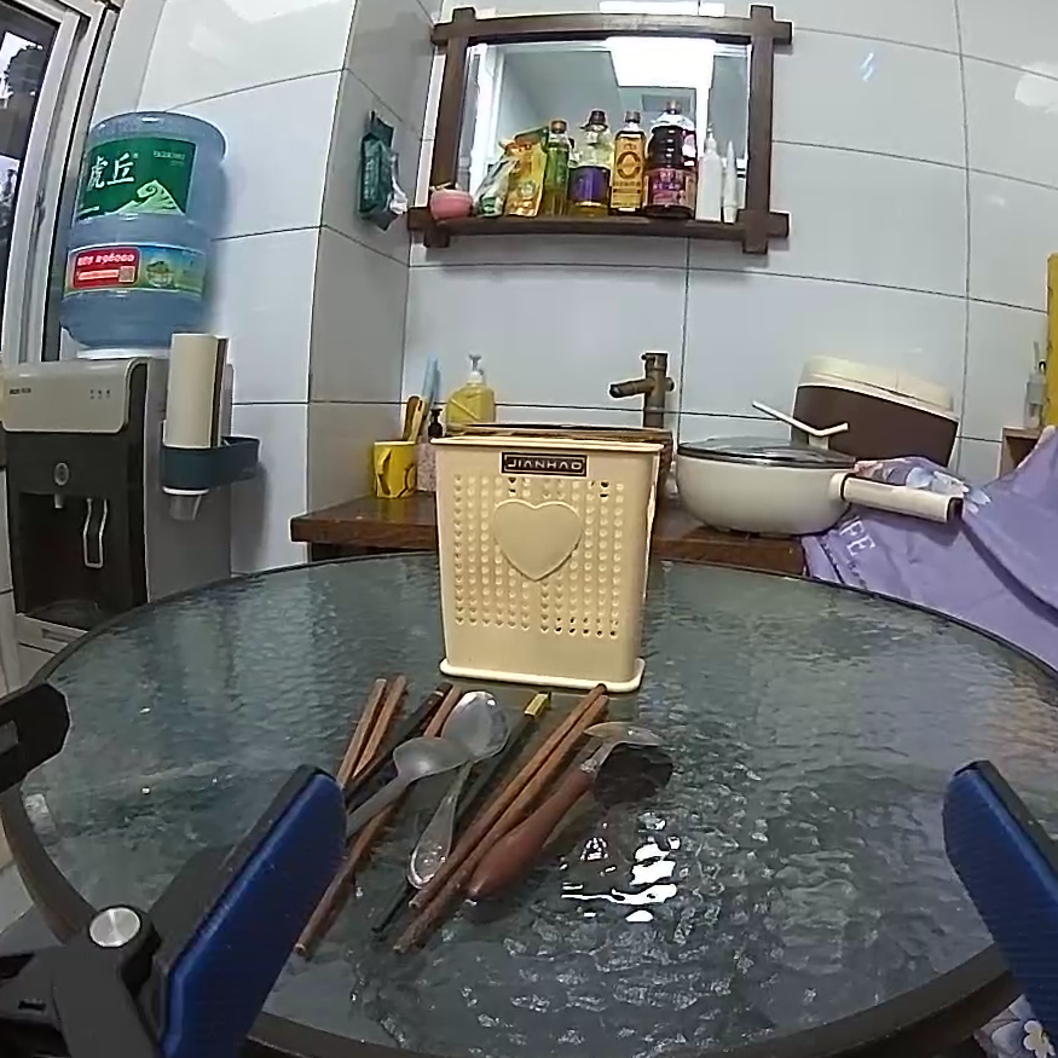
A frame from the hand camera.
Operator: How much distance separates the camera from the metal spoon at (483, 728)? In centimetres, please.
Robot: Estimated at 37.3 centimetres.
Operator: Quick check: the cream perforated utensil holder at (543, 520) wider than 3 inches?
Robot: Yes.
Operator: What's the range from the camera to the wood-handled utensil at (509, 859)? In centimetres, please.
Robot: The wood-handled utensil at (509, 859) sits about 26.8 centimetres away.
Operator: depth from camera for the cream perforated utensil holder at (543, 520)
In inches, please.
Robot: About 17.9 inches from the camera.
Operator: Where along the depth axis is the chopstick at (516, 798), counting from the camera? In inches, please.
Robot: Looks like 12.8 inches.
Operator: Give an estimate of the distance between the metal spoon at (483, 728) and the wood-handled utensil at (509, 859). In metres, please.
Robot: Best guess: 0.113 metres.
